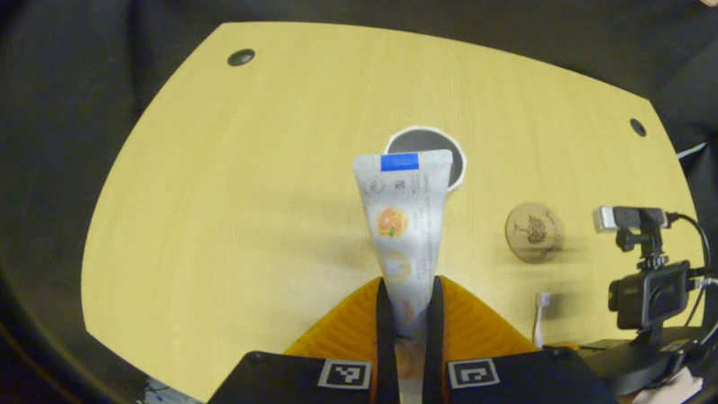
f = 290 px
distance from the surface at (433, 209) to the surface at (252, 119): 40.0 cm
the surface at (397, 46) depth: 50.9 cm
the surface at (577, 300) distance to camera: 28.8 cm
viewer distance to the surface at (252, 119): 42.2 cm
the surface at (585, 133) observed depth: 40.5 cm
